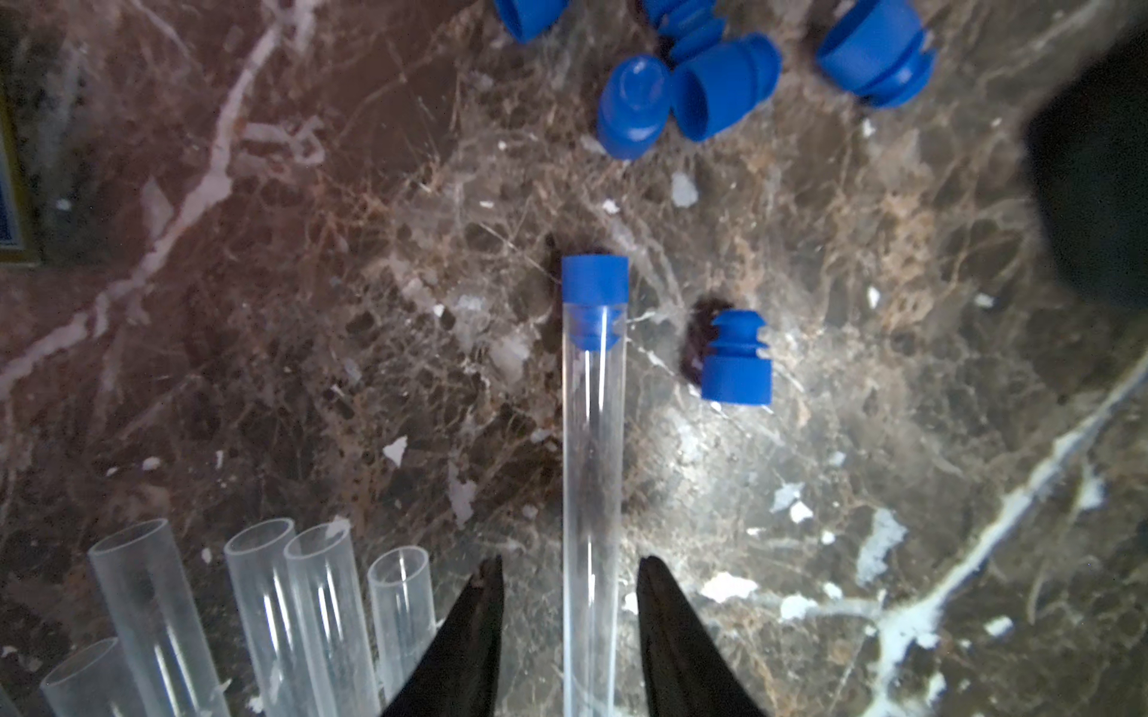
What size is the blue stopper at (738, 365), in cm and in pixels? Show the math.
True span: about 2.0 cm
Opposite edges: (735, 403), (744, 310)
Span in the image = sqrt((744 - 735)^2 + (403 - 310)^2) = 93 px
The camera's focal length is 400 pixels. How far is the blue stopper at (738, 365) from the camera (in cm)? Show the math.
Depth = focal length * true span / span in the image = 400 * 2.0 / 93 = 8.6 cm
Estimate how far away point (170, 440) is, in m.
0.112
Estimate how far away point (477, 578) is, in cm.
8.4
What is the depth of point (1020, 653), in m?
0.115
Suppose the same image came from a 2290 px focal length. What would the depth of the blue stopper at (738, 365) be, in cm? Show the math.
Depth = focal length * true span / span in the image = 2290 * 2.0 / 93 = 49.2 cm
